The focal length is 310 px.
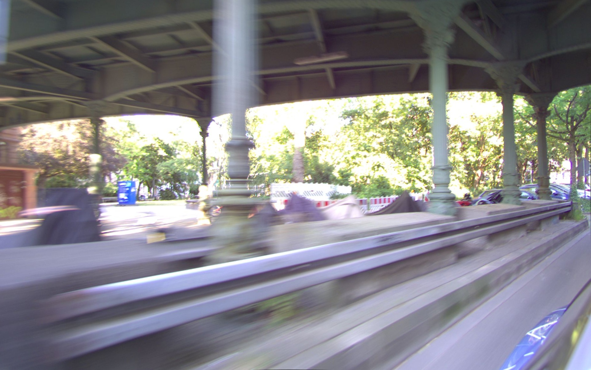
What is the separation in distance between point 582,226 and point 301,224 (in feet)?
32.3

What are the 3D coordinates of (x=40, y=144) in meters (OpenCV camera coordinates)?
(-19.59, -2.80, 23.84)

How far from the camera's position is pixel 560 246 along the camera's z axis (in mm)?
7210

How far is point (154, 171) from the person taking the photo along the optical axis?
48695mm

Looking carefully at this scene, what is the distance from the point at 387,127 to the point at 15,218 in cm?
2648

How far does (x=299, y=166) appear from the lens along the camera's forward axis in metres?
19.8

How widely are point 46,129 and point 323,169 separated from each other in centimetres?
2273

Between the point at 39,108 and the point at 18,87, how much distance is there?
7.16 metres

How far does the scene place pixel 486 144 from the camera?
126 feet

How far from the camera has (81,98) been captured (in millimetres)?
11410

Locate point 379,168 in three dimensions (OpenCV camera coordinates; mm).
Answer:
(6986, -1018, 24216)

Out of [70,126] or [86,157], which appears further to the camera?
[86,157]

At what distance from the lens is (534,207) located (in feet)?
24.0

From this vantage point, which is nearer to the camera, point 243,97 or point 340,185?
point 243,97

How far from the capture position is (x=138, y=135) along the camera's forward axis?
48.8m

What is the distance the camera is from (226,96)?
2626 millimetres

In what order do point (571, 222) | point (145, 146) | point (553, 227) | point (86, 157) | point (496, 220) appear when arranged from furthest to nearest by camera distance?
point (145, 146), point (86, 157), point (571, 222), point (553, 227), point (496, 220)

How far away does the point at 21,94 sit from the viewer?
12029mm

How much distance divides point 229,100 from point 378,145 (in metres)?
25.9

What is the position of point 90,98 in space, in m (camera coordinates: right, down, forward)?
(-7.37, -2.92, 11.21)

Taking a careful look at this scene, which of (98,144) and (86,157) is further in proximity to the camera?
(86,157)

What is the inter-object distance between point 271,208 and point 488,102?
82.3 feet

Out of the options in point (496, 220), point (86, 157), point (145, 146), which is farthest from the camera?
point (145, 146)
